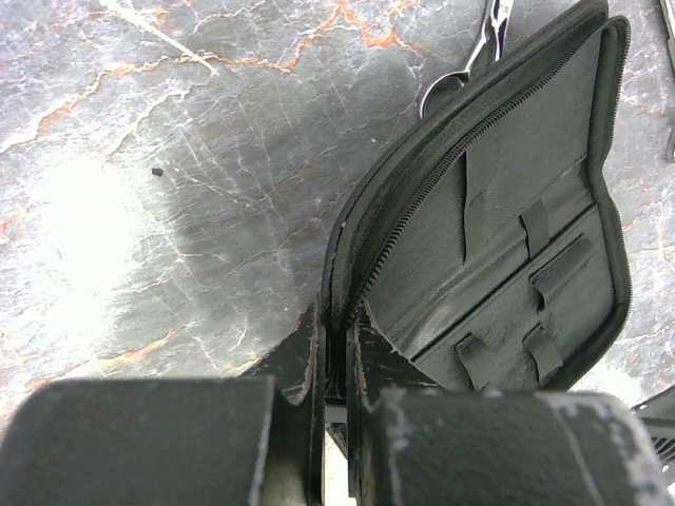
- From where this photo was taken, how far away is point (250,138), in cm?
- 17.7 cm, roughly.
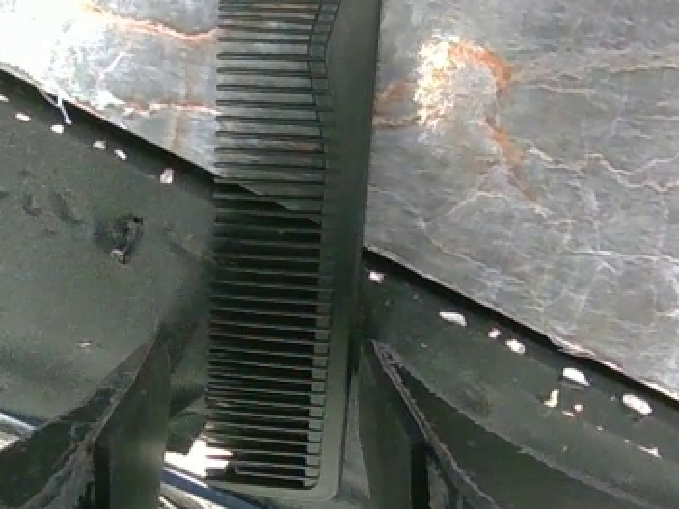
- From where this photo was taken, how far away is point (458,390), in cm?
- 15.7 cm, roughly.
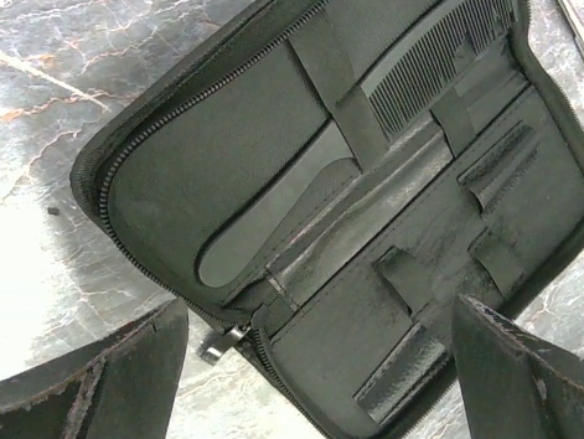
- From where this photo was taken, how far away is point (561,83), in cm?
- 29.5 cm, roughly.
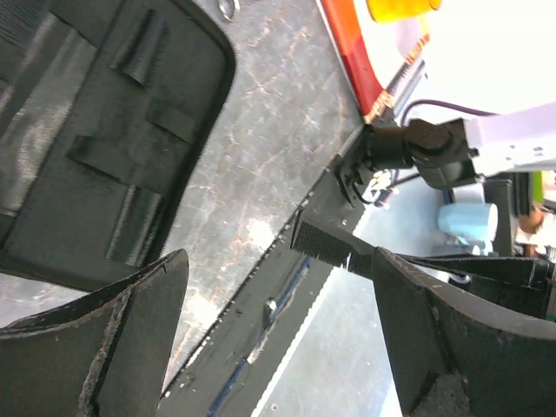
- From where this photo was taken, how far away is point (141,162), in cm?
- 24.3 cm, roughly.
